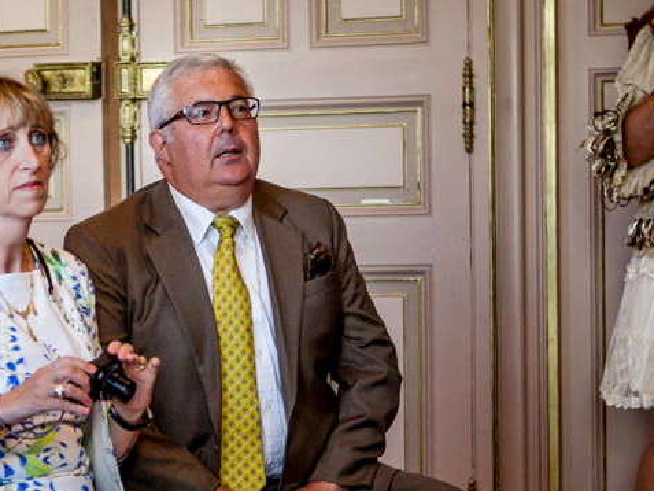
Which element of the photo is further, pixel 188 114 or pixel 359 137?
pixel 359 137

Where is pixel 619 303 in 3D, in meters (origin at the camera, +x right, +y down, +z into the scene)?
(0.78, 0.16, 4.18)

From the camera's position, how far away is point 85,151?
4245 millimetres

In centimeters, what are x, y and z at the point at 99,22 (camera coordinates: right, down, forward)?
(-63, -62, 422)

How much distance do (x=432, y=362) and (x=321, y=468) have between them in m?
1.40

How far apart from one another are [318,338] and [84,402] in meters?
0.82

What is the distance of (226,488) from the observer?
2.72 meters

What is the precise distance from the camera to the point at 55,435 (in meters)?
2.39

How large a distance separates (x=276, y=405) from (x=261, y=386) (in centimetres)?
5

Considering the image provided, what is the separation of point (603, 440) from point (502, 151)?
83cm

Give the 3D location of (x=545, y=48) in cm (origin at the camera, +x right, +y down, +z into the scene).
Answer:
(57, -52, 419)

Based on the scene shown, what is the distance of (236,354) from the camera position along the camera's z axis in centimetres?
285

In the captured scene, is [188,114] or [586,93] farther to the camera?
[586,93]

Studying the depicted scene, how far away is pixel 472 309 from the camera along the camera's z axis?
165 inches

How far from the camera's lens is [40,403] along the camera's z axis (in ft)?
7.11

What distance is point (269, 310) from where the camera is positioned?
293 centimetres

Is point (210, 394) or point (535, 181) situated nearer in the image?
point (210, 394)

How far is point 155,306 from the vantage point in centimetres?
280

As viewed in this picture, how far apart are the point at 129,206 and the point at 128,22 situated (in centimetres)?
144

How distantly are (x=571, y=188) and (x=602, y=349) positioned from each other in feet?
1.44

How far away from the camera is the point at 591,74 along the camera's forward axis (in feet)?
13.8
